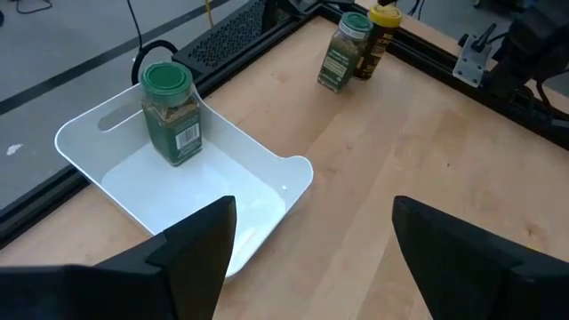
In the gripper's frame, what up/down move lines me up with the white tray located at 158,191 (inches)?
3.1 down
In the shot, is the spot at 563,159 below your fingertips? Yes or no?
No
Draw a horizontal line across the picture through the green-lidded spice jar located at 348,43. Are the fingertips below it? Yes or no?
Yes
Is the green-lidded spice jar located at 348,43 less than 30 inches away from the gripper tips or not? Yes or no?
Yes
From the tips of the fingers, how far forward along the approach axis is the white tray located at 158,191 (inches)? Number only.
7.1
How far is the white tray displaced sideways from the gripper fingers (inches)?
5.8 to the left
